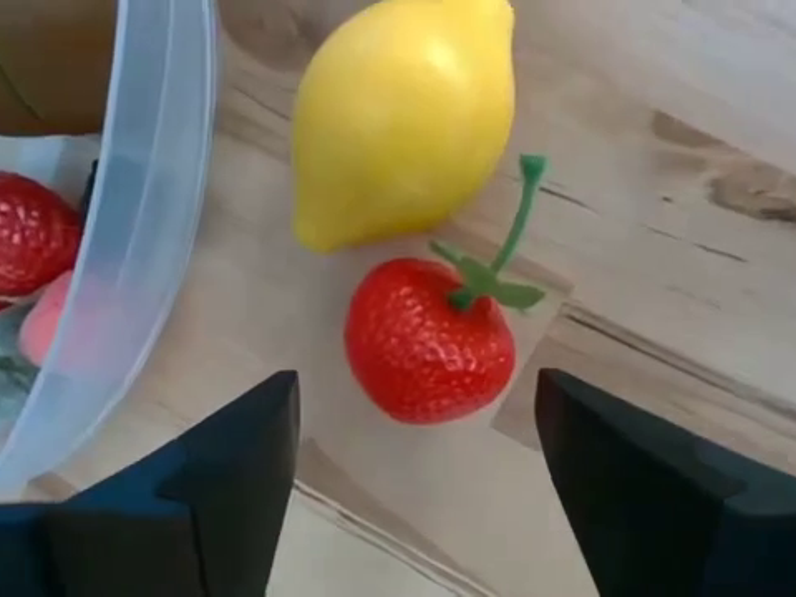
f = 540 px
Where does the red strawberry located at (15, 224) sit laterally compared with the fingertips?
left: 9.4 cm
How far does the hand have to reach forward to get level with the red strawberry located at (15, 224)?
roughly 2.8 cm
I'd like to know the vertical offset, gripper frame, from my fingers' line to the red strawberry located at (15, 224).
up: 2.8 cm
